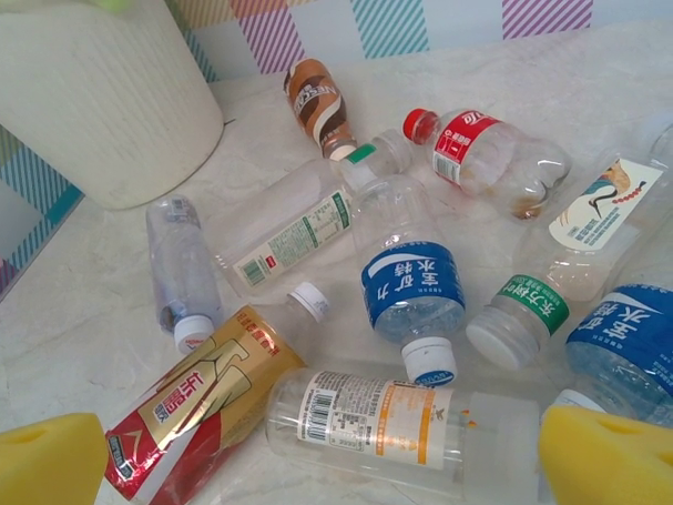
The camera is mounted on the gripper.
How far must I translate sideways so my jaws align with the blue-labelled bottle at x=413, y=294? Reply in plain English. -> 60 millimeters right.
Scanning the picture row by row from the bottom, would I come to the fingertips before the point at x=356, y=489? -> No.
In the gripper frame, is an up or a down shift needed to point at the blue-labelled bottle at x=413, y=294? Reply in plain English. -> Go down.
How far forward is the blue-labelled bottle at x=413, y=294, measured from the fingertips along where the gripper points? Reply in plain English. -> About 169 millimeters.
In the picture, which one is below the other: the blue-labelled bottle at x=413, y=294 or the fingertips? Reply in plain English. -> In the picture, the fingertips are below the blue-labelled bottle at x=413, y=294.
